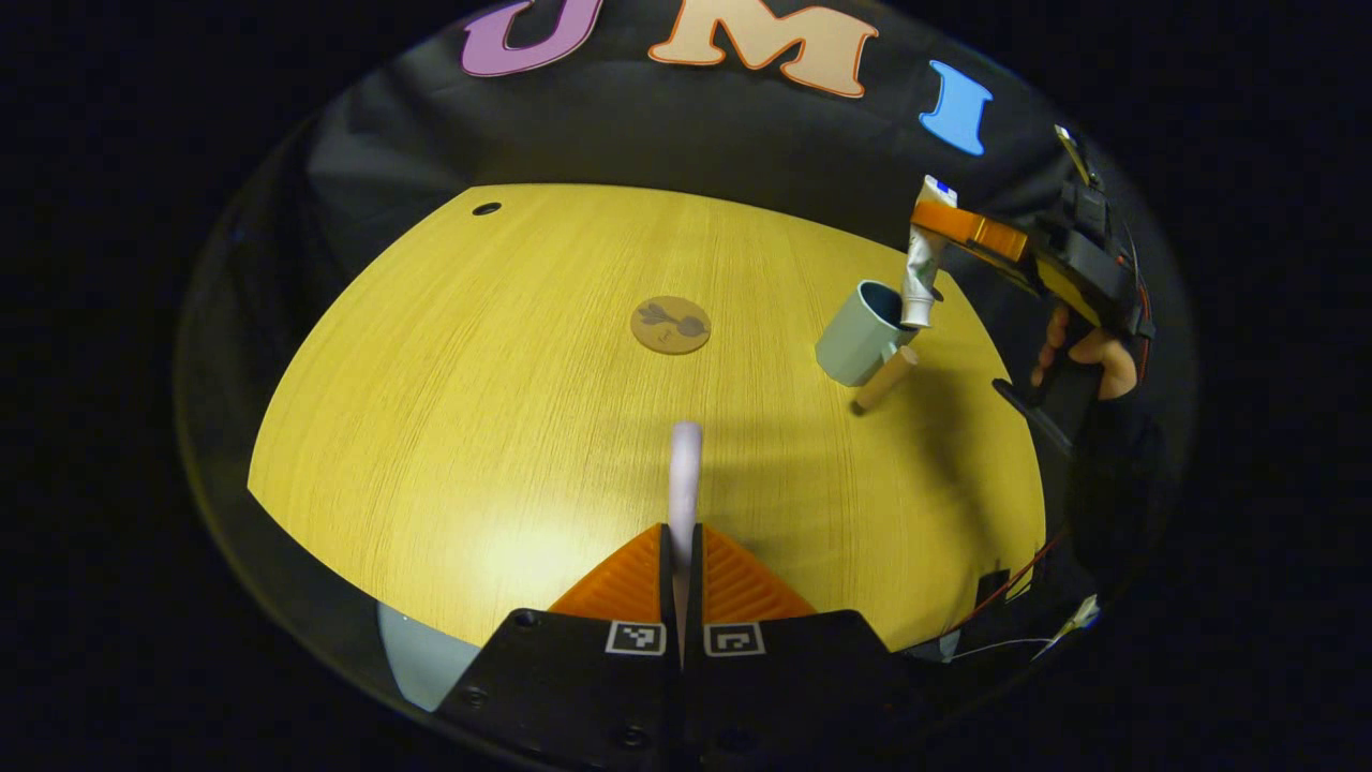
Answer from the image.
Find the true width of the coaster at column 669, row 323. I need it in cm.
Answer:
roughly 8.5 centimeters
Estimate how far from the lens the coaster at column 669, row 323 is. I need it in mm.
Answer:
Estimated at 358 millimeters.
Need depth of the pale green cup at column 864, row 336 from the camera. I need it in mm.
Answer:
The camera is 294 millimeters from the pale green cup at column 864, row 336.
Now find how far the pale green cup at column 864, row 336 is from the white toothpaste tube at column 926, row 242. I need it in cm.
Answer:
I get 12.5 centimeters.
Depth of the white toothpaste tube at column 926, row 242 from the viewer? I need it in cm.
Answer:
Roughly 18.9 centimeters.
